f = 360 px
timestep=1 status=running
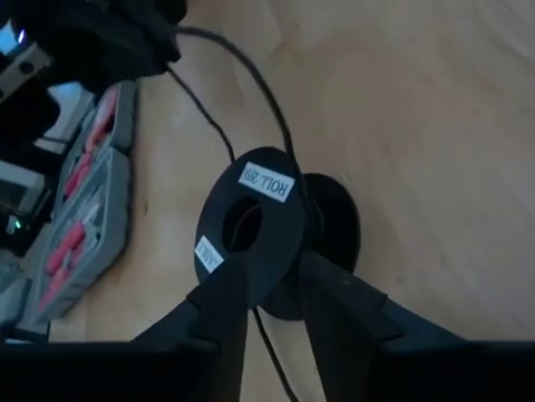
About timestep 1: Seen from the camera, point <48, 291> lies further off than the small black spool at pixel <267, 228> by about 0.26 m.
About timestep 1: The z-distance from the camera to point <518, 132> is 0.11 m.
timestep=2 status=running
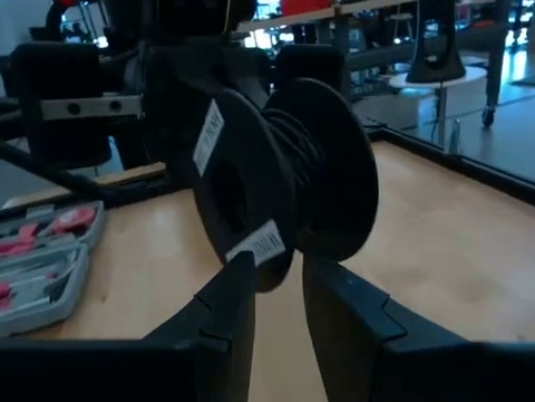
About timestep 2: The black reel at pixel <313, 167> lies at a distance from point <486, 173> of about 0.43 m.
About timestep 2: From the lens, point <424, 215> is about 0.43 m away.
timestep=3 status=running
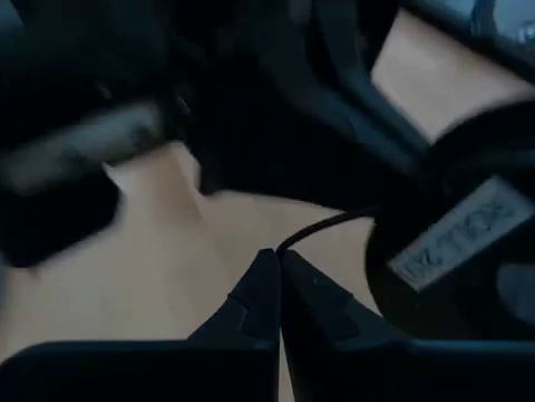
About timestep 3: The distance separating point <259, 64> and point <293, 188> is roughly 0.04 m.
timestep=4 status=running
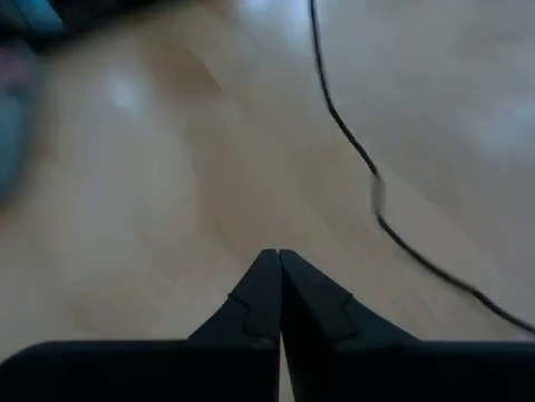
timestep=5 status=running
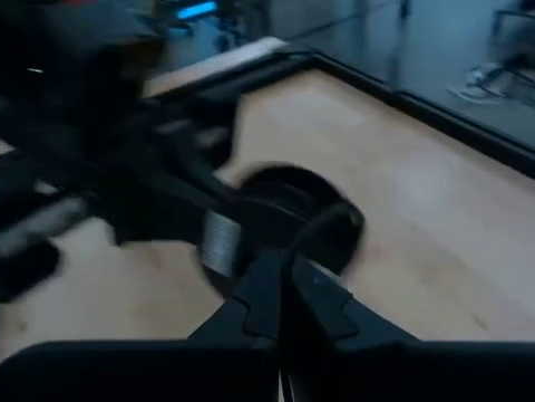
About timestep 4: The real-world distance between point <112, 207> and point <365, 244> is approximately 0.14 m.
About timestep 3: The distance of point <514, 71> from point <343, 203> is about 0.38 m.
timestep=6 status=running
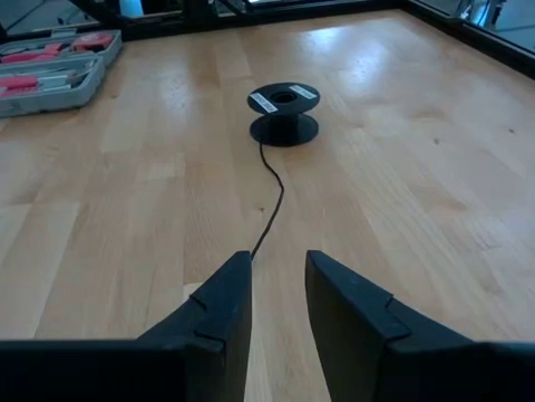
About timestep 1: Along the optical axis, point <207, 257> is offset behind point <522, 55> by 0.04 m.
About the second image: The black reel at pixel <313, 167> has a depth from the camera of 0.14 m.
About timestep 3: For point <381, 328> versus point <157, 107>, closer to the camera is point <381, 328>.
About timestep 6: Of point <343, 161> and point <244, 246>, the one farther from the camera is point <343, 161>.
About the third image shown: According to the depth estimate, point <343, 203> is 0.12 m from the camera.
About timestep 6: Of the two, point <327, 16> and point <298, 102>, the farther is point <327, 16>.
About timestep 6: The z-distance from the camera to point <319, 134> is 0.36 m.
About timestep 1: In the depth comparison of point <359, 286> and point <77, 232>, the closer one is point <359, 286>.
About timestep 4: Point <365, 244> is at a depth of 0.15 m.
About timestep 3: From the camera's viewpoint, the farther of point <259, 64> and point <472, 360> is point <259, 64>.
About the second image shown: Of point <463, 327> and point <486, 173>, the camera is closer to point <463, 327>.
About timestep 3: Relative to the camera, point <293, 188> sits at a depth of 0.12 m.
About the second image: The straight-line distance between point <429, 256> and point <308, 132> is 0.28 m.
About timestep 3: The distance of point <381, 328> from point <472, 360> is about 0.03 m.
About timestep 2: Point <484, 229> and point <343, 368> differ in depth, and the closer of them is point <343, 368>.
